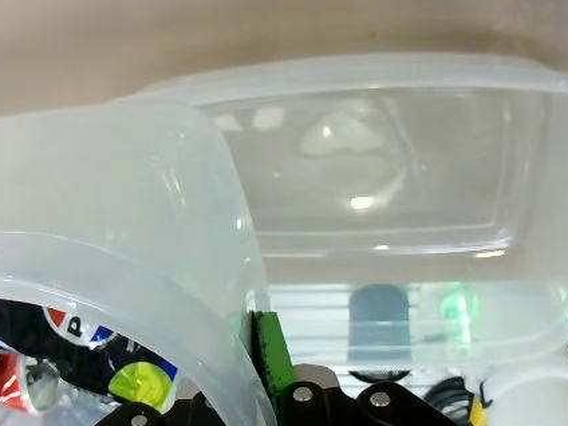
A string stretched from the point at x=458, y=24 to the point at x=429, y=139 would measure 0.085 metres.
In camera coordinates, the point at x=429, y=139 has a depth of 0.335 metres.
Straight-line distance, the point at x=473, y=210 to the point at x=168, y=31: 0.261 metres.
The camera is separated from the point at x=533, y=237 by 0.370 metres.
Comparing the point at x=458, y=24 with the point at x=401, y=189, the object at greater depth is the point at x=401, y=189.
The camera sees the point at x=208, y=0 at a depth of 0.294 metres.
